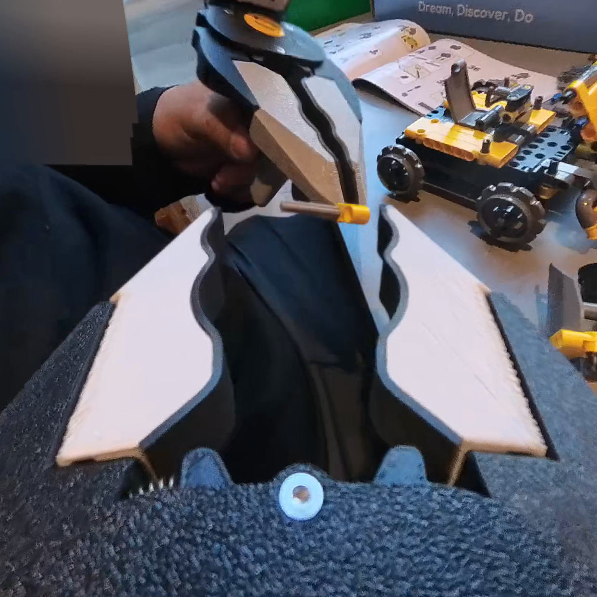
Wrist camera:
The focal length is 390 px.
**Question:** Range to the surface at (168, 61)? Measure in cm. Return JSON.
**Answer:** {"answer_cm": 280.0}

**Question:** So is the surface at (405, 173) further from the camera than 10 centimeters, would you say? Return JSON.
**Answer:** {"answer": true}

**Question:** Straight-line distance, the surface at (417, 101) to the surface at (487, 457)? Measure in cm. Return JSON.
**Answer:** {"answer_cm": 37.4}

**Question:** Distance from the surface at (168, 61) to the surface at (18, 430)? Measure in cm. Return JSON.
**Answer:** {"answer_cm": 346.5}

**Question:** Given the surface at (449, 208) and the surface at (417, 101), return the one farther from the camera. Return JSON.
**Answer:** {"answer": "surface at (417, 101)"}

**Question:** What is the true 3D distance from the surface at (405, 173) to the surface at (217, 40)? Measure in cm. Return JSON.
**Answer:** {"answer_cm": 14.4}

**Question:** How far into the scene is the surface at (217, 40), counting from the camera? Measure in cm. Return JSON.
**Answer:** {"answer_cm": 18.9}

